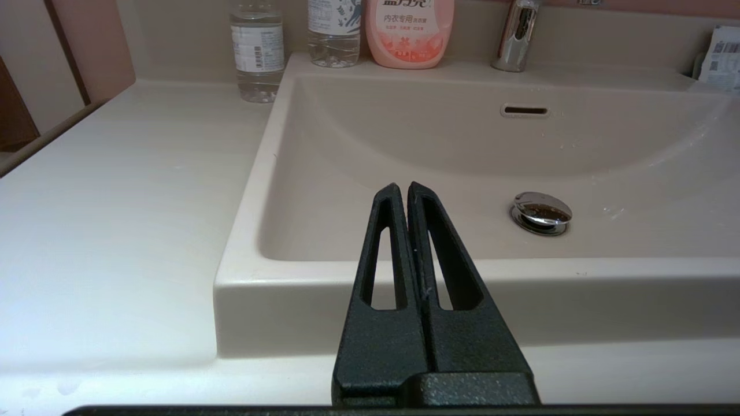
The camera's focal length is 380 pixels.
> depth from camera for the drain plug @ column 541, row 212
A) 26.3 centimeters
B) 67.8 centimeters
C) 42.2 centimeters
C)
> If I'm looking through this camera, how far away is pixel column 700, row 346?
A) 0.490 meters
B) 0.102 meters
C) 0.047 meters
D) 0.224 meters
D)
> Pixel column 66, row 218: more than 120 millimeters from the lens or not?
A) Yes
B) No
A)
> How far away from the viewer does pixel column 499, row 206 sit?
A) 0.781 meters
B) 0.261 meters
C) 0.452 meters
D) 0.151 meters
C)
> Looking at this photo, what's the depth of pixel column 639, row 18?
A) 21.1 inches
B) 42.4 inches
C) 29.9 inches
A)
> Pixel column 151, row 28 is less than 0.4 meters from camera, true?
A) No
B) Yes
A)
